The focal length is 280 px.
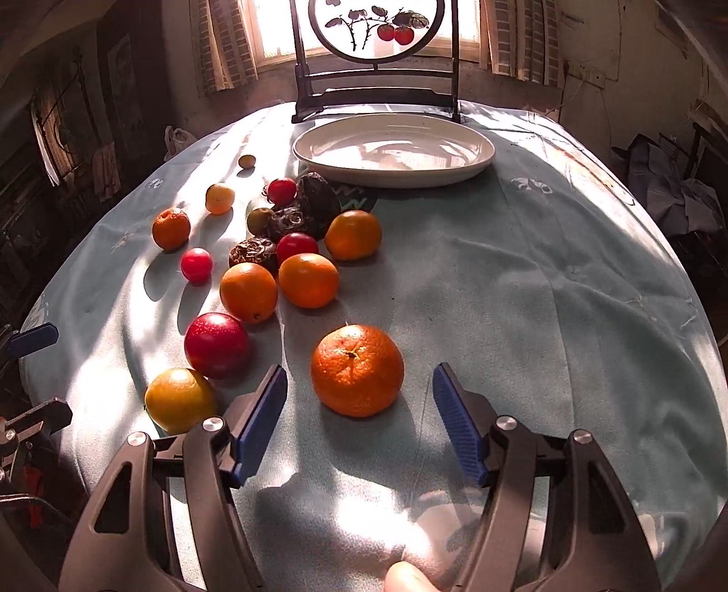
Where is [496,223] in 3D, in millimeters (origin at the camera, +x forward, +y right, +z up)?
(225, 122, 66)

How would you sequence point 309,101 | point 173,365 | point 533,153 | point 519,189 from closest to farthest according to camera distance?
point 173,365 < point 519,189 < point 533,153 < point 309,101

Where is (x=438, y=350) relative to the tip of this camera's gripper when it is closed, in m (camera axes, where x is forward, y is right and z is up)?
(0.023, 0.043, 0.006)

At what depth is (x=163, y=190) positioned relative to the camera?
1.224 ft

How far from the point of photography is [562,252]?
0.627 feet

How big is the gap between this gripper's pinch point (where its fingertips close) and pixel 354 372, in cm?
1.2

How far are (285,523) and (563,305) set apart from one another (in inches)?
8.05

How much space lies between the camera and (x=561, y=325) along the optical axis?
0.146 metres

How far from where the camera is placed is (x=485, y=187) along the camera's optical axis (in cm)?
26.8

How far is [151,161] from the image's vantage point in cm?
123.4

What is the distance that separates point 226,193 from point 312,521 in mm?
312

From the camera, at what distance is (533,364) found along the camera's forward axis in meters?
0.136

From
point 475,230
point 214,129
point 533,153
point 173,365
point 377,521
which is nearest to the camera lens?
point 377,521

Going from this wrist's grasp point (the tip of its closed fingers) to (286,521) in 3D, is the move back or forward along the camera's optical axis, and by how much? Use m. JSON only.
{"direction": "back", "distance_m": 0.040}

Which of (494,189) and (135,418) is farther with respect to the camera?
(494,189)

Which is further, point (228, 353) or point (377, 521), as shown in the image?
point (228, 353)

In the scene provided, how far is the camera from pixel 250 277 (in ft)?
0.530

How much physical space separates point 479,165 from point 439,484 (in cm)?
27.6

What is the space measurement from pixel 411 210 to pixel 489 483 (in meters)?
0.229

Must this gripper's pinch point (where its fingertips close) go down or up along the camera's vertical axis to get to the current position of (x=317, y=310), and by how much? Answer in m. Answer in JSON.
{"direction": "up", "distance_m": 0.028}

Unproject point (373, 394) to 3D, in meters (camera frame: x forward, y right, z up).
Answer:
(0.117, 0.006, -0.042)

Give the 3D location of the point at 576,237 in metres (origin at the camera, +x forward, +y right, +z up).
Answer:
(0.199, 0.201, 0.055)

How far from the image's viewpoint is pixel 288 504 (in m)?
0.096

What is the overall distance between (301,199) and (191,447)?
216 mm

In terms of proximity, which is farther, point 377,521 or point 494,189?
point 494,189

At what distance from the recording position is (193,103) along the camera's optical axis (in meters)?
1.111

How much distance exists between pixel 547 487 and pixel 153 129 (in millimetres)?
2013
